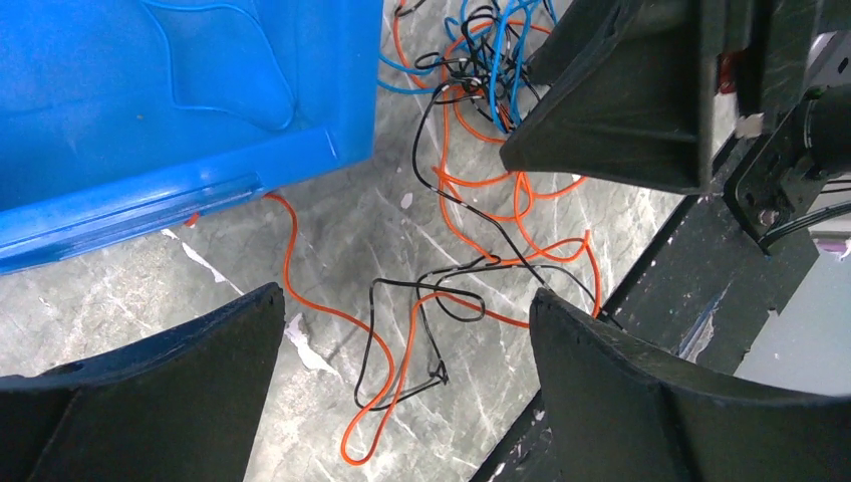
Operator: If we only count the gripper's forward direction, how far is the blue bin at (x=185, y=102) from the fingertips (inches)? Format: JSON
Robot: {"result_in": 2.9}
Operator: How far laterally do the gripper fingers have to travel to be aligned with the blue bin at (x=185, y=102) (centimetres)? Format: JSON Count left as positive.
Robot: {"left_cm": 9.3}
